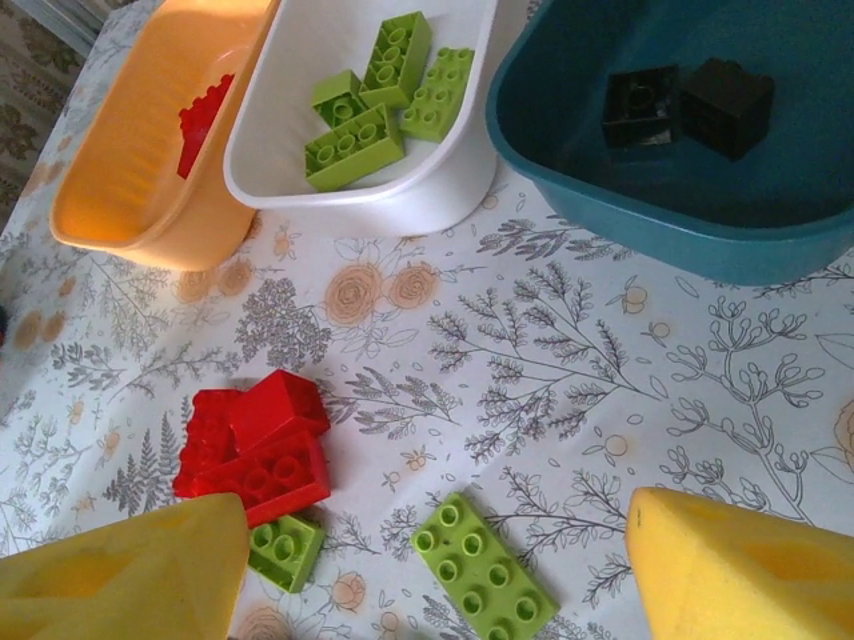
<question>keeping the gripper still, which horizontal direction in the frame should the lime green lego at x=497, y=594 go to line up with it?</question>
<answer>left</answer>
<question>When the lime green lego at x=497, y=594 is moved to the white tray at x=318, y=39, is the motion up or down in the image?</question>
<answer>up</answer>
<question>Which vertical image direction gets the gripper lined up with the lime-green brick at x=366, y=143?</question>
<answer>up</answer>
